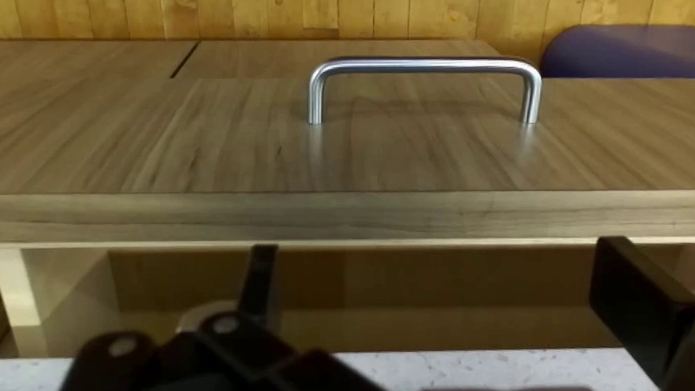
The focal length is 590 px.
- What's the distance to the spot at pixel 61,222 from the camera position?
- 21.3 cm
- The spot at pixel 140,261 is how far from the camera?
- 34.3 cm
- Of the spot at pixel 159,233 and the spot at pixel 340,297, which is a longer way from the camera?
- The spot at pixel 340,297
